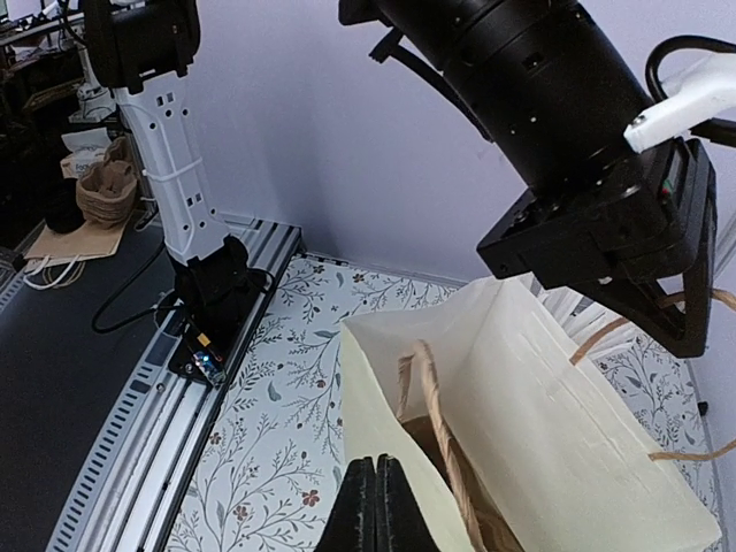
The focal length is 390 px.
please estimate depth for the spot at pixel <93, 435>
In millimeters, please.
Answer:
371 mm
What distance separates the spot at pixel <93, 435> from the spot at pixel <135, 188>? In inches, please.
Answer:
17.3 in
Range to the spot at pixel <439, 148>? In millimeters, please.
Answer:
518 mm
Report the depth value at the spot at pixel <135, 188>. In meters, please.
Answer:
0.615 m
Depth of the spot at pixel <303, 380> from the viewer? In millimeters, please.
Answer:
467 mm
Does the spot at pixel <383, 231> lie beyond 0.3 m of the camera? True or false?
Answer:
True
